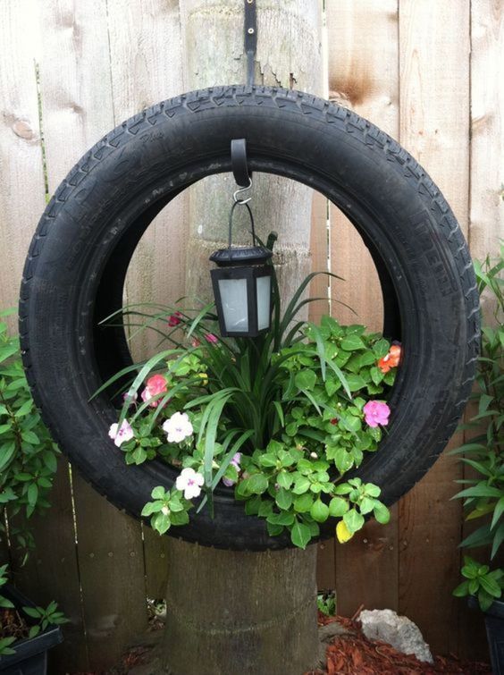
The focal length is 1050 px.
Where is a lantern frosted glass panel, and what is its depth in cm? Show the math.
Position in the image: (264, 301)
Opposite edges: (263, 329), (264, 276)
Apparent size = √((264 - 263)² + (329 - 276)²) = 53 px
True size ≈ 7.5 cm
Depth = focal length · true size / apparent size = 1050 · 7.5 / 53 = 148.6 cm
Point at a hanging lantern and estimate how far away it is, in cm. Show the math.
Position in the image: (242, 285)
Opposite edges: (239, 190), (244, 335)
Apparent size = √((244 - 239)² + (335 - 190)²) = 145 px
True size ≈ 20.2 cm
Depth = focal length · true size / apparent size = 1050 · 20.2 / 145 = 146.3 cm
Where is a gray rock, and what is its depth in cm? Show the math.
Position in the image: (395, 632)
Opposite edges: (360, 612), (432, 654)
Apparent size = √((432 - 360)² + (654 - 612)²) = 83 px
True size ≈ 15.6 cm
Depth = focal length · true size / apparent size = 1050 · 15.6 / 83 = 197.3 cm
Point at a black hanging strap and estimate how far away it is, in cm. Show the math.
Position in the image: (239, 163)
Opposite edges: (237, 139), (243, 187)
Apparent size = √((243 - 237)² + (187 - 139)²) = 48 px
True size ≈ 6.7 cm
Depth = focal length · true size / apparent size = 1050 · 6.7 / 48 = 146.6 cm
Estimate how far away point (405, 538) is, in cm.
201.6
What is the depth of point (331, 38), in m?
1.85
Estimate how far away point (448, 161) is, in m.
1.89
